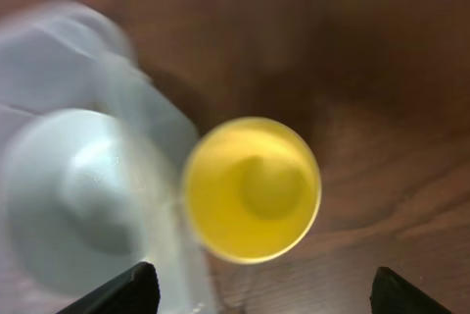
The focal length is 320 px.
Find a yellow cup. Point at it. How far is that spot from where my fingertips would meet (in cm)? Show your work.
Where the fingertips would meet: at (259, 292), depth ≈ 9.5 cm
Yellow cup: at (254, 186), depth ≈ 24.6 cm
Forward = object depth − fingertip depth = 24.6 − 9.5 = 15.1 cm
Right of the fingertips ≈ -0.5 cm
Down from the fingertips ≈ -2.6 cm
Total distance = √(forward² + right² + down²) = √(15.1² + (-0.5)² + (-2.6)²) = 15.3 cm
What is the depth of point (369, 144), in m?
0.242
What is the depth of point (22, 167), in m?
0.217
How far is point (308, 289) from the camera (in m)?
0.246
